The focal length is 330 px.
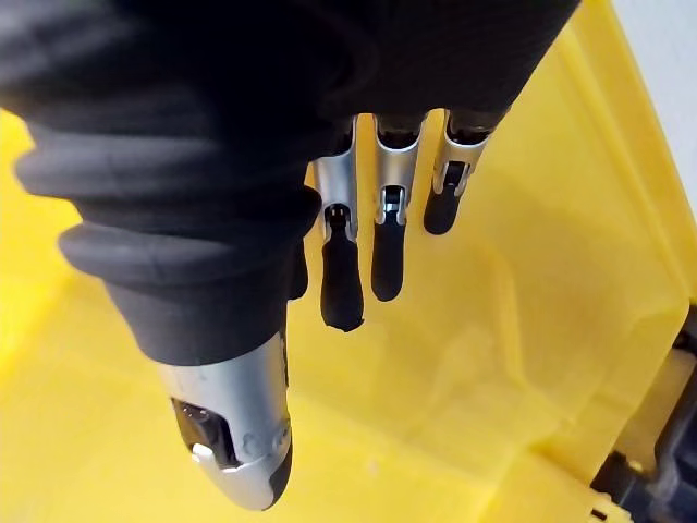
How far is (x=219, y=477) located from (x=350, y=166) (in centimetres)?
9.3

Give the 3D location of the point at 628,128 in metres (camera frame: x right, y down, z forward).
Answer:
(0.147, -0.074, 0.165)

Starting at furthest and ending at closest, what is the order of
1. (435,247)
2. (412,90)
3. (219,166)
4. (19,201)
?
1. (435,247)
2. (19,201)
3. (412,90)
4. (219,166)

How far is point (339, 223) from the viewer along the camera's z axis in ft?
0.38

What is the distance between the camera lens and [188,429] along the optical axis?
0.06 m

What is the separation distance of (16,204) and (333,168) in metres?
0.10

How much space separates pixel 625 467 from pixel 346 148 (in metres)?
0.23

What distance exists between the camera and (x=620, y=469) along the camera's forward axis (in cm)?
18.0

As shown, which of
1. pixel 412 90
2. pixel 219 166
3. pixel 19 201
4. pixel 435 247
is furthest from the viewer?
pixel 435 247

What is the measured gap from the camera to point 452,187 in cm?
13.5

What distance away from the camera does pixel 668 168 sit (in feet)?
0.57

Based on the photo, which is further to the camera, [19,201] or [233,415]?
[19,201]

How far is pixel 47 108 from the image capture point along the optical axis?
39 millimetres

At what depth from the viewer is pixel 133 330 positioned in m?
0.06

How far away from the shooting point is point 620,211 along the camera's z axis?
183 millimetres

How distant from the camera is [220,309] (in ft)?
0.18

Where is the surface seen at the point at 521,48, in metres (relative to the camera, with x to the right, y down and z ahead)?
(0.031, -0.039, 0.056)

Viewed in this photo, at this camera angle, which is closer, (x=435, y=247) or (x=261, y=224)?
(x=261, y=224)

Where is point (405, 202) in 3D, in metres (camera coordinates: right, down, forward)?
(0.026, -0.028, 0.128)

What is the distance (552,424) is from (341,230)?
179 mm

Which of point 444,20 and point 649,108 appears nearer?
point 444,20

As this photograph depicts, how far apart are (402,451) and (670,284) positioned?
0.21 meters

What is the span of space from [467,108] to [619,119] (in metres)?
0.15
